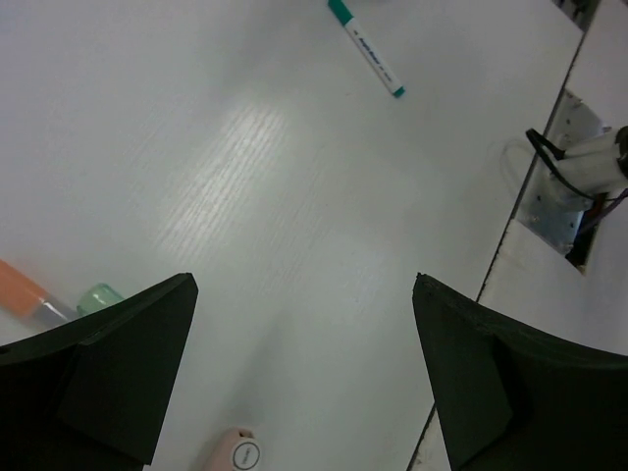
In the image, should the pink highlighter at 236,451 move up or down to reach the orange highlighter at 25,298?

Up

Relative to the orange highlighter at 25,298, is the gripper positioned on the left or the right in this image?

Right

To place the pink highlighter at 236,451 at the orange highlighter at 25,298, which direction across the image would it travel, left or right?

Left

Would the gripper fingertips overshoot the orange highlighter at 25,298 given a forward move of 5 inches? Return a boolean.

True

